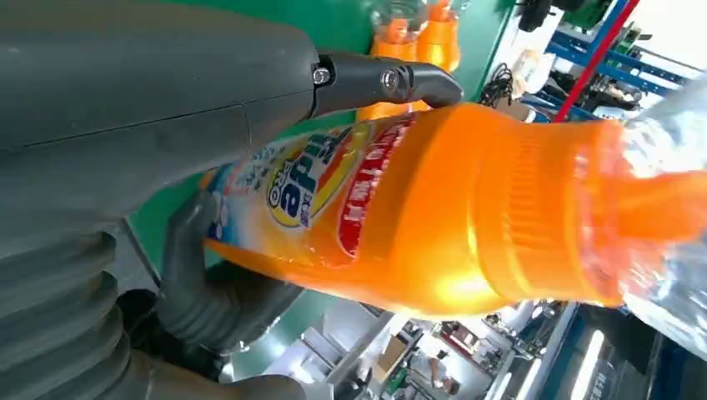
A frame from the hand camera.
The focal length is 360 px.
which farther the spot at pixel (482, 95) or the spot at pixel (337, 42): the spot at pixel (482, 95)
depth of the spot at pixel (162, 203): 30.3 cm
